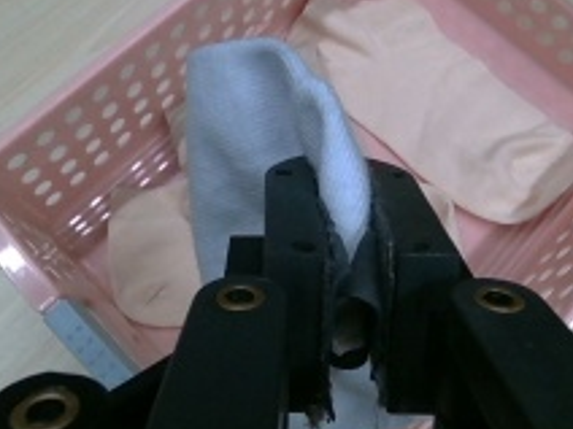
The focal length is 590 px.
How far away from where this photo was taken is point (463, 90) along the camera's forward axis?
338 millimetres

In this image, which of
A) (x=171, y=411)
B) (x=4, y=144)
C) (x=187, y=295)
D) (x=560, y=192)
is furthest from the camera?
(x=560, y=192)

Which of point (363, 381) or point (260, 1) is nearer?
point (363, 381)

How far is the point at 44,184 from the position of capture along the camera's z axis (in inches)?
10.64

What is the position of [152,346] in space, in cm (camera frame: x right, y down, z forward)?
(-6.5, 6.4, 29.0)

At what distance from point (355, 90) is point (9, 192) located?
0.189 m

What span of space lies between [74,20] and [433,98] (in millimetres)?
216

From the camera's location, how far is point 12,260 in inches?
8.53

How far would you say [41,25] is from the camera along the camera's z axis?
1.108ft

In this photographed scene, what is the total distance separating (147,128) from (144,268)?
73 mm

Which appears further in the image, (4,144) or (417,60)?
(417,60)

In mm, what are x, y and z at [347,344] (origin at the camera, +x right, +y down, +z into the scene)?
(10, 21, 95)

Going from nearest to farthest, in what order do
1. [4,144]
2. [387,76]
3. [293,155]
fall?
[293,155], [4,144], [387,76]

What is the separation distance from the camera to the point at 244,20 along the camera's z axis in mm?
305

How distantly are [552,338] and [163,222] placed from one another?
25.0cm

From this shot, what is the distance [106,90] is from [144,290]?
0.100 meters

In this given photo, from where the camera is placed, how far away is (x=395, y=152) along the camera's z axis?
12.80 inches

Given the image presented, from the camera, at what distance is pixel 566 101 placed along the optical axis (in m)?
0.343

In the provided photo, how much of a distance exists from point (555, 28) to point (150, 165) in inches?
9.33

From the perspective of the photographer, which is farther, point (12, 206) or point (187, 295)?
point (187, 295)

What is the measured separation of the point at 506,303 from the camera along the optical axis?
0.075 meters

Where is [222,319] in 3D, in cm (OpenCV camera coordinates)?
(-0.7, 1.2, 7.0)

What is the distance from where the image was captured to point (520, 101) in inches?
13.38
